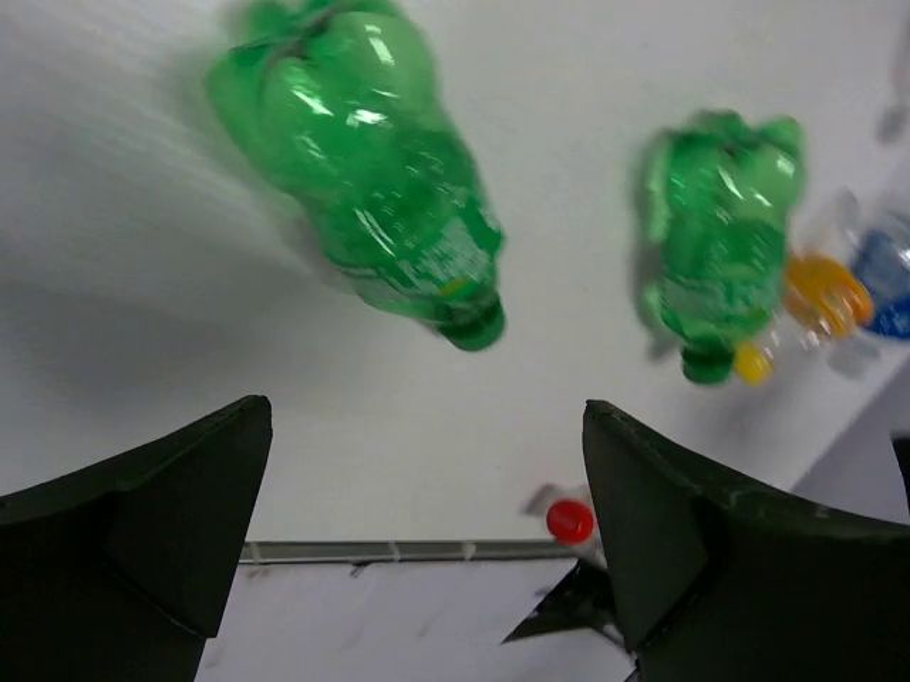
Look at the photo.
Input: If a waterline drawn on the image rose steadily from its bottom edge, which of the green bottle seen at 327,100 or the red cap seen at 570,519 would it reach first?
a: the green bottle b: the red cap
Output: b
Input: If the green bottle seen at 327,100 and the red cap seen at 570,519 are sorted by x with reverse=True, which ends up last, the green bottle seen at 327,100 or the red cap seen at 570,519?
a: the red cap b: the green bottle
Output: b
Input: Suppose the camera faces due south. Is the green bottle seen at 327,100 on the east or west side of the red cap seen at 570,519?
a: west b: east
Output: b
